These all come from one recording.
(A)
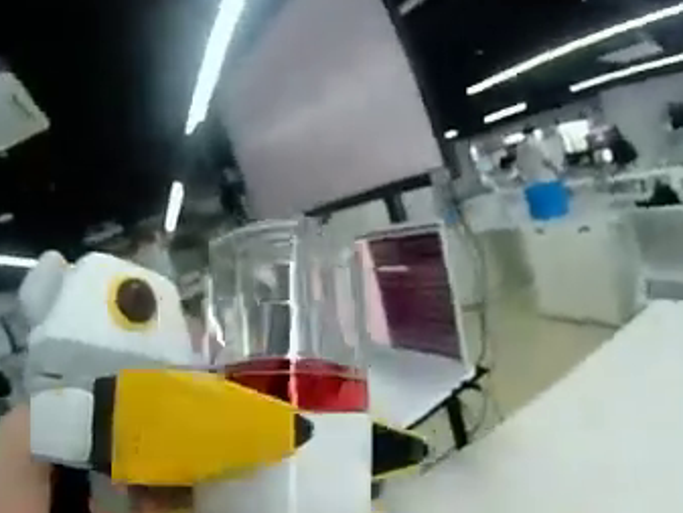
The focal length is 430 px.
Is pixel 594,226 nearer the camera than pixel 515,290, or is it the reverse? Pixel 594,226
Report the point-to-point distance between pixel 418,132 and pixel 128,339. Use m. 0.4 m
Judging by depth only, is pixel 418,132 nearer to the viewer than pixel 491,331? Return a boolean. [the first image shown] True
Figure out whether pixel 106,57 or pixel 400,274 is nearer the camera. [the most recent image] Pixel 400,274
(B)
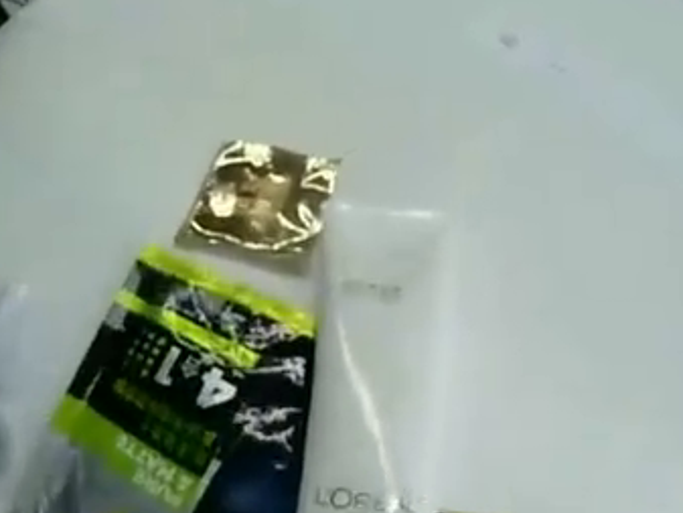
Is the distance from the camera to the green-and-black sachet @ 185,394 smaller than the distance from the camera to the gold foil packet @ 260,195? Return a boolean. True
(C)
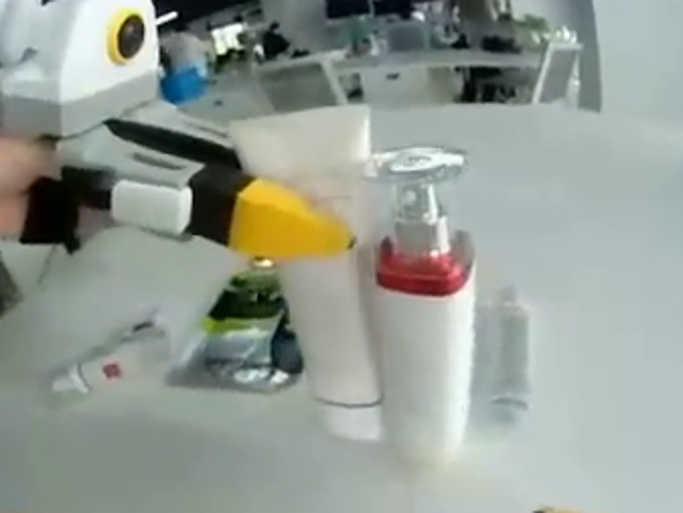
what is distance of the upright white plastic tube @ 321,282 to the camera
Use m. 0.2 m
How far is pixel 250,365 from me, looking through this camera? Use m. 0.3 m
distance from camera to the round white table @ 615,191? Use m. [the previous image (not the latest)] 0.2 m
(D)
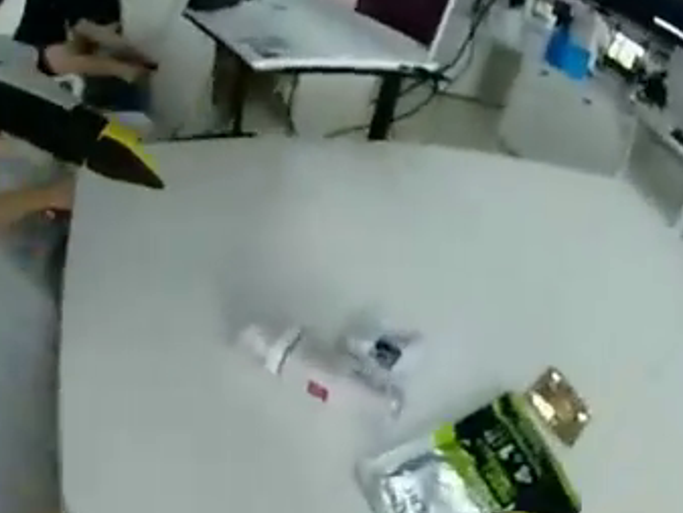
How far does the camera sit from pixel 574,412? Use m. 0.3 m
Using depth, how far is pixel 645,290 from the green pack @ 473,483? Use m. 0.5 m
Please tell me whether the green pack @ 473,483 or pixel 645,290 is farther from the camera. Pixel 645,290
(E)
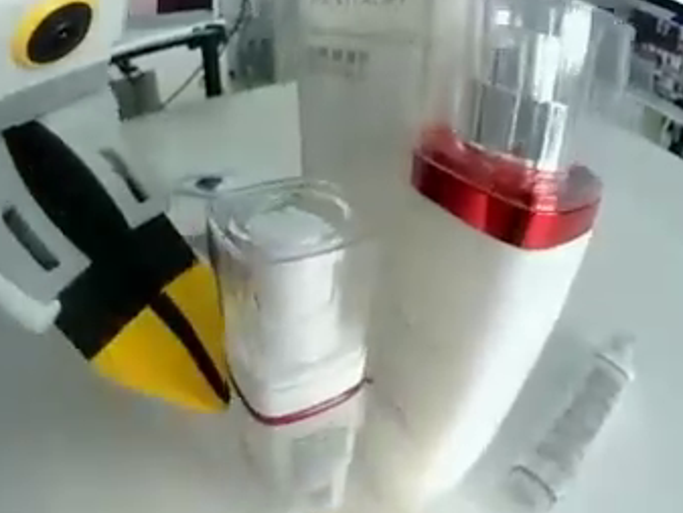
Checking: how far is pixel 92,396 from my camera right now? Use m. 0.2 m
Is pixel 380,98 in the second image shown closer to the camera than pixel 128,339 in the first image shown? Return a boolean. False
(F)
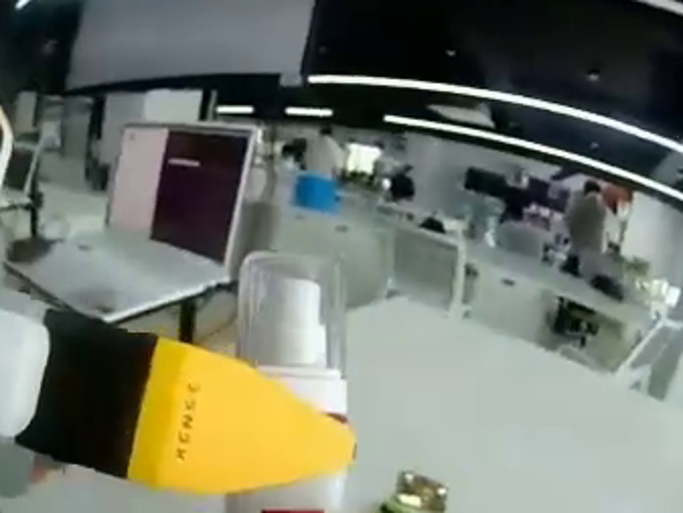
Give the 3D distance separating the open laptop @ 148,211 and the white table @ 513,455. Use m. 0.7 m
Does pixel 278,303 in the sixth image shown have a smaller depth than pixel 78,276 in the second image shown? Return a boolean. True
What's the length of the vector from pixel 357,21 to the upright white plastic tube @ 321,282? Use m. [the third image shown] 5.7 m
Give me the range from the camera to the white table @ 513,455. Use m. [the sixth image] 0.6 m
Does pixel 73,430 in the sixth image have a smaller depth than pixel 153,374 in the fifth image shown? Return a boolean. True
